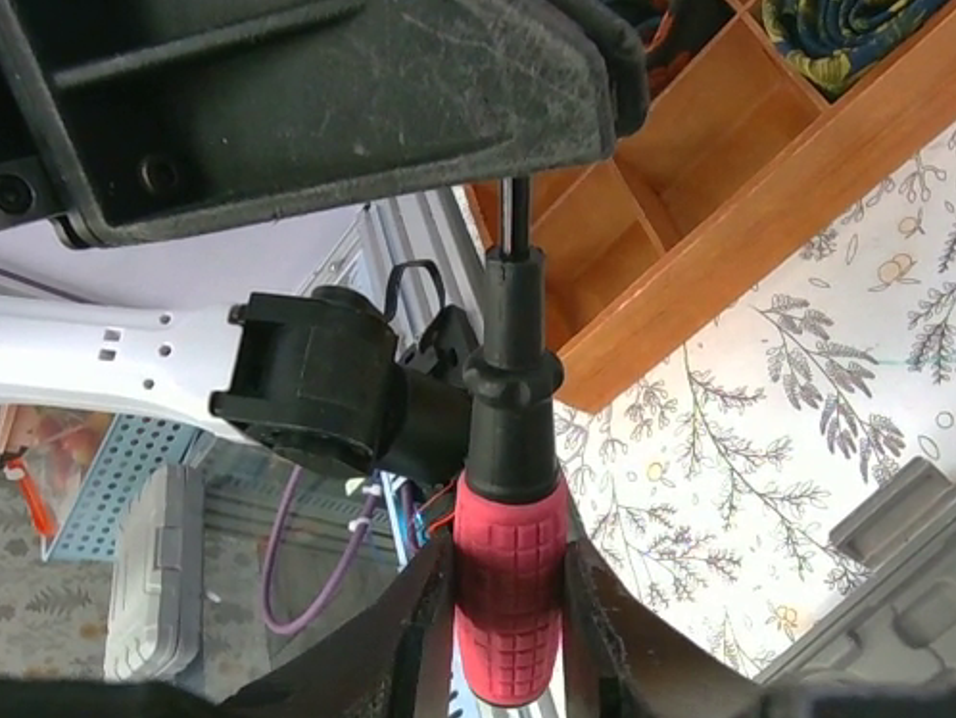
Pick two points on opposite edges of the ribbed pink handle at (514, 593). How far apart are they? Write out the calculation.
True size: about 1.4 cm
Edges: (458, 592), (557, 594)
Size in the image = sqrt((557 - 458)^2 + (594 - 592)^2) = 99 px
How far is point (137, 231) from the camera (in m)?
0.115
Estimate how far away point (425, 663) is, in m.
0.083
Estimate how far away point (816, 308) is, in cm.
32.5
